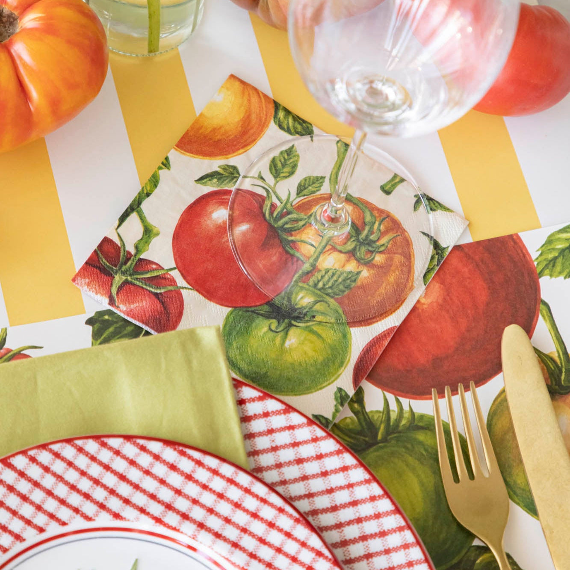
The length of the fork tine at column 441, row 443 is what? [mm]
38 millimeters

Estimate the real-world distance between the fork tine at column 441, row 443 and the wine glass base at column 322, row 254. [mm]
100 millimeters

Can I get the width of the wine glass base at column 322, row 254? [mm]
91 millimeters

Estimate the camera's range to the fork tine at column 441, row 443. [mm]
362 millimeters

